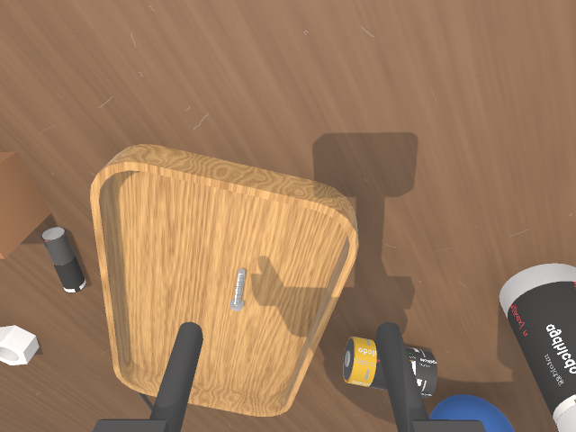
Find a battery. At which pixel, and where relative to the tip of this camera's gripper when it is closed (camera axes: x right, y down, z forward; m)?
[370, 369], offset (0.057, 0.067, 0.133)

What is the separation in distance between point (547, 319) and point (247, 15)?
0.220 meters

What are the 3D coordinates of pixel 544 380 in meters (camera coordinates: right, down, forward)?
(0.134, 0.085, 0.196)

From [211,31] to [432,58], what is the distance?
0.328 feet

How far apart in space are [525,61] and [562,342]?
0.463ft

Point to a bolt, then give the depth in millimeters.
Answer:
(239, 284), 254 millimeters

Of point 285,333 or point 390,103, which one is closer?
point 390,103

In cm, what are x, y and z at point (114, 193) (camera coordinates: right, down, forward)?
(-10.4, -1.4, 22.6)

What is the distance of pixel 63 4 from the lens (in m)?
0.169

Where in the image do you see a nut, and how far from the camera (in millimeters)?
(18, 344), 320 millimeters

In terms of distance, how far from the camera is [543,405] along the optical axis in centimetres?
32.2

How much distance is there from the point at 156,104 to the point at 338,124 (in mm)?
94

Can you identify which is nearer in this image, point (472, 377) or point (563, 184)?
point (563, 184)

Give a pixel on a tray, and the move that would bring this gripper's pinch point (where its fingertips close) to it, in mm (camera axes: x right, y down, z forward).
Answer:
(198,261), offset (-61, -10, 122)

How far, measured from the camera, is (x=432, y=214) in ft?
0.713

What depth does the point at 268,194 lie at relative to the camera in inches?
7.68

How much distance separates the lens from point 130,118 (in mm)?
200

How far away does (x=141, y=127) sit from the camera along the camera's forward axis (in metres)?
0.202

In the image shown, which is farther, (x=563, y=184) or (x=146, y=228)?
(x=146, y=228)

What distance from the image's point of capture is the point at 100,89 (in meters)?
0.192

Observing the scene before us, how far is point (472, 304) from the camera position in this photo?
0.846 ft
